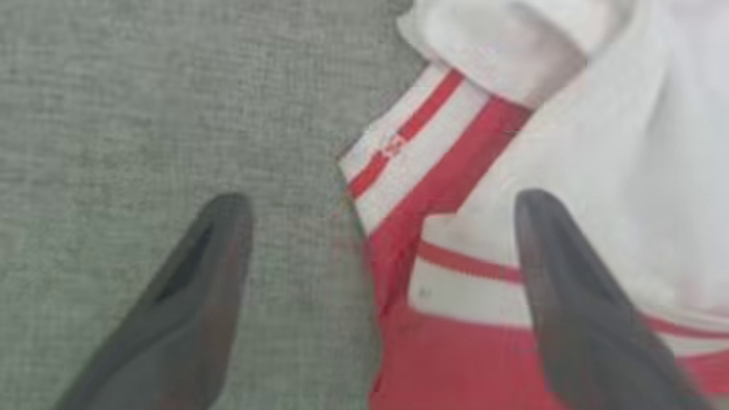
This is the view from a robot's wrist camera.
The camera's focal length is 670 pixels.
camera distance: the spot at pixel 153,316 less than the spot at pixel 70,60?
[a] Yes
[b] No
[a]

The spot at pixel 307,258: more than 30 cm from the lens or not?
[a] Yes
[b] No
[b]

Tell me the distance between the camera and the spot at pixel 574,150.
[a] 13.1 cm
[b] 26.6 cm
[a]

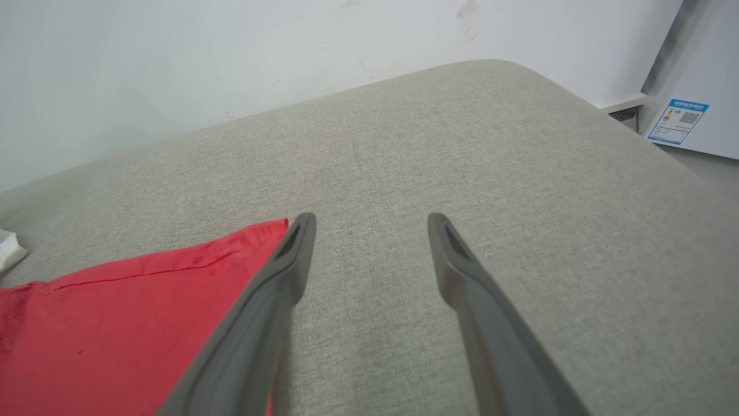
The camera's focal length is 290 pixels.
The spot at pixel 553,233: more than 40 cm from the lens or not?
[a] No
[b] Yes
[a]

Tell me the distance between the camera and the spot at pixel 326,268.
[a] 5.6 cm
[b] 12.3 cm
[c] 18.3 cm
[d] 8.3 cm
[c]

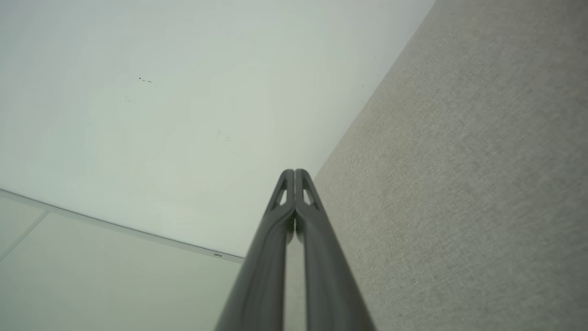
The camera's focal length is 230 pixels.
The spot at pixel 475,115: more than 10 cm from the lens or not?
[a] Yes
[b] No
[a]

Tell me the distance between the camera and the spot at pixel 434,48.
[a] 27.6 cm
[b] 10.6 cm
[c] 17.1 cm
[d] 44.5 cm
[a]

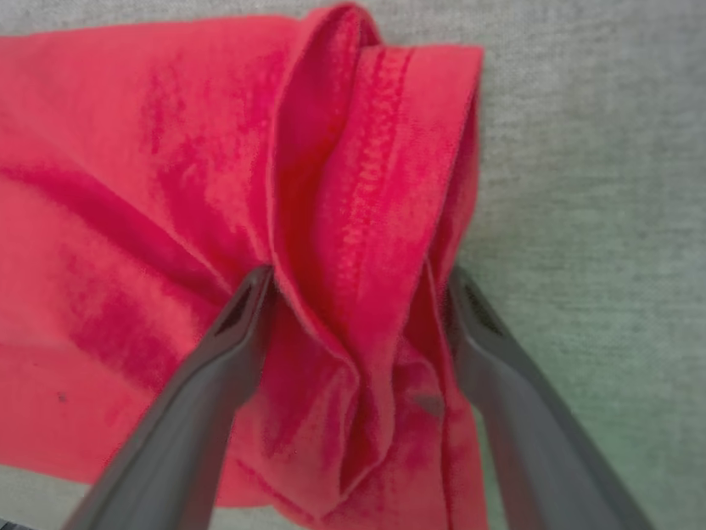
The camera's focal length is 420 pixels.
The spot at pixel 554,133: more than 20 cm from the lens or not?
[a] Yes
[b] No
[b]

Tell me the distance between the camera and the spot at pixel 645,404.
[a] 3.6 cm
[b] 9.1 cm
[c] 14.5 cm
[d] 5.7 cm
[b]

